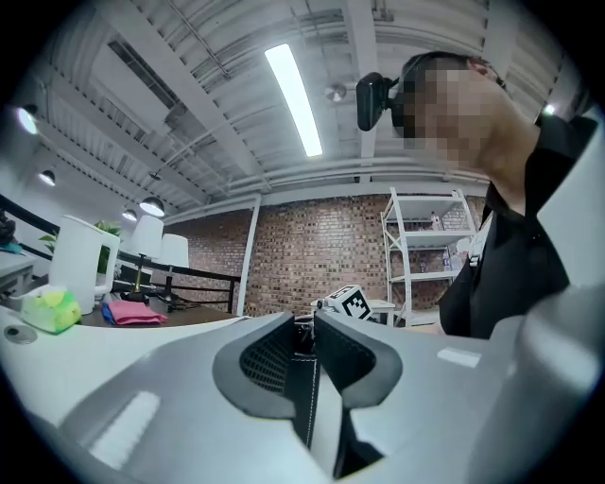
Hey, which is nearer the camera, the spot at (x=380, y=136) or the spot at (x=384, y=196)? The spot at (x=380, y=136)
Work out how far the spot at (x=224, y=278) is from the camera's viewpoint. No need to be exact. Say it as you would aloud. Two hundred four centimetres
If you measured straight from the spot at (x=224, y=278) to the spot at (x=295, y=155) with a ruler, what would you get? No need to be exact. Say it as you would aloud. Two hundred thirty-seven centimetres
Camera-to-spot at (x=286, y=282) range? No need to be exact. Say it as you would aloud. Two hundred fifteen centimetres
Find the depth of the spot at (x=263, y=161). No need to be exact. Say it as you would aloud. Two hundred forty-one centimetres
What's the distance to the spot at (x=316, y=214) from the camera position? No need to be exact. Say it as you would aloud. Two hundred forty-one centimetres
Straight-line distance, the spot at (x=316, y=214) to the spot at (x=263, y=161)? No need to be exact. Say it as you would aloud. One hundred forty-one centimetres
